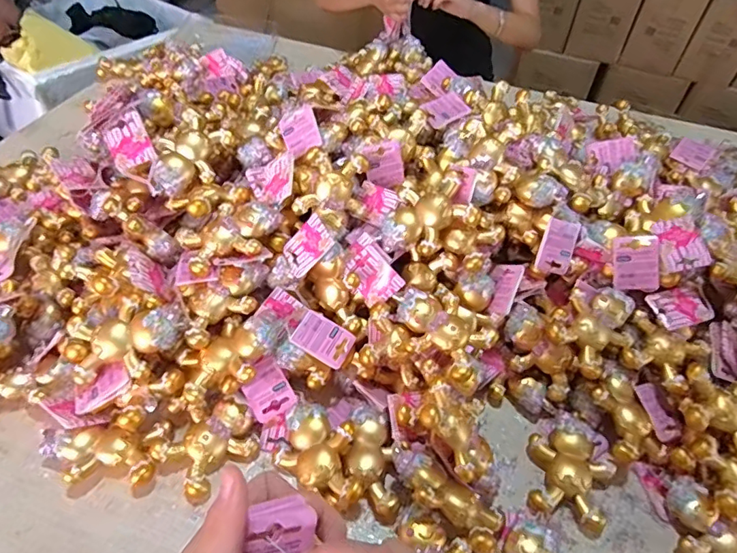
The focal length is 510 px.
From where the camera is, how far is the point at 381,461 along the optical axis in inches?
19.91

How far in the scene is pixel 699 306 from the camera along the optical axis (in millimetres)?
567

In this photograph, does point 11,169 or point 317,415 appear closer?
point 317,415

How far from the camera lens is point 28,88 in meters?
1.071

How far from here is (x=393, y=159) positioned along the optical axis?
0.604 m

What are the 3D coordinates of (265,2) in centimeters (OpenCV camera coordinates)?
(-40.4, -108.1, 199.5)

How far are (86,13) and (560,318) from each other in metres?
1.346

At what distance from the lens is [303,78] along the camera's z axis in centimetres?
83.2

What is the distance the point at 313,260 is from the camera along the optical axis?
0.535m

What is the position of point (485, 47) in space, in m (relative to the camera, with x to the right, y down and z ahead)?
(0.318, -0.620, 1.369)

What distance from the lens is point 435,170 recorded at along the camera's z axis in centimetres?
61.9

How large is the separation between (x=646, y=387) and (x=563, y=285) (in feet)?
0.490

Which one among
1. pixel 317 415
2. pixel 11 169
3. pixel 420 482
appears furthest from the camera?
pixel 11 169

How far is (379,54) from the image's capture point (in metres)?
1.080

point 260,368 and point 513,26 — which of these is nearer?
point 260,368

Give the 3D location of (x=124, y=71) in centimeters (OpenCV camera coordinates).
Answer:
(-49.4, -41.4, 102.3)

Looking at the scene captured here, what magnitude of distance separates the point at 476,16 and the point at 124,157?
787 mm

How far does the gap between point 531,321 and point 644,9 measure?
2011 millimetres

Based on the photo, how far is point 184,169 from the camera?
60.4cm

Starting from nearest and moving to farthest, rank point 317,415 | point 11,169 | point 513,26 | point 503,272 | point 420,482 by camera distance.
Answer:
point 420,482, point 317,415, point 503,272, point 11,169, point 513,26

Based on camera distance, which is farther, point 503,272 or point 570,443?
point 503,272

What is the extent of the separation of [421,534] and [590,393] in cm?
24.2

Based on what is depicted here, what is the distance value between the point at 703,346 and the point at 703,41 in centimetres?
197.6
